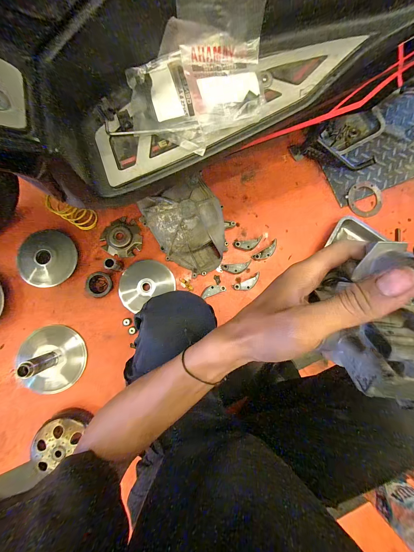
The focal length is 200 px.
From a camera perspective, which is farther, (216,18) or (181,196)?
(181,196)

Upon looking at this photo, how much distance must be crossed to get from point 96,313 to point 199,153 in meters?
0.524

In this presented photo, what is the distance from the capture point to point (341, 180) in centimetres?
66.5

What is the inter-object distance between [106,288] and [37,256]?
20.5cm

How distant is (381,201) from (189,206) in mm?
642

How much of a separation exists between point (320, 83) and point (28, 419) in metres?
0.974

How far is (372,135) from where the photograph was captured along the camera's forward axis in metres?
0.643

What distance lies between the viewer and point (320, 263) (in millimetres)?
153

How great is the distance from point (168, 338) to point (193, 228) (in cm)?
35.7

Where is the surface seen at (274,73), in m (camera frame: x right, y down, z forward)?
(0.093, -0.280, 0.280)

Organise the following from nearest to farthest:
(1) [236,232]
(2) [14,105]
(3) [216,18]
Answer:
(2) [14,105], (3) [216,18], (1) [236,232]

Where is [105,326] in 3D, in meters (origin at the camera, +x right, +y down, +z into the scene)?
(-0.299, 0.149, 0.595)

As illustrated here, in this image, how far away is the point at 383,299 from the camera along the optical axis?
0.100 metres

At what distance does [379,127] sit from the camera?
0.651m

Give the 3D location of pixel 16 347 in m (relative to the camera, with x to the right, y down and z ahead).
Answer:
(-0.558, 0.208, 0.591)

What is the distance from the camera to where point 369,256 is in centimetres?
14.2

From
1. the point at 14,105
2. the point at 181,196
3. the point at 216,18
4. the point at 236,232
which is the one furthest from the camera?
the point at 236,232

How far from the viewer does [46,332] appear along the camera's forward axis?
629 millimetres

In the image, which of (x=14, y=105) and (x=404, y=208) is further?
(x=404, y=208)

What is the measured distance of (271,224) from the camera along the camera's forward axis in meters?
0.643

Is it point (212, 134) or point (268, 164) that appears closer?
point (212, 134)

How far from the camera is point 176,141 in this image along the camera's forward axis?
272 millimetres

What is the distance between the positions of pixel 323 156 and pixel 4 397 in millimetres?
1219
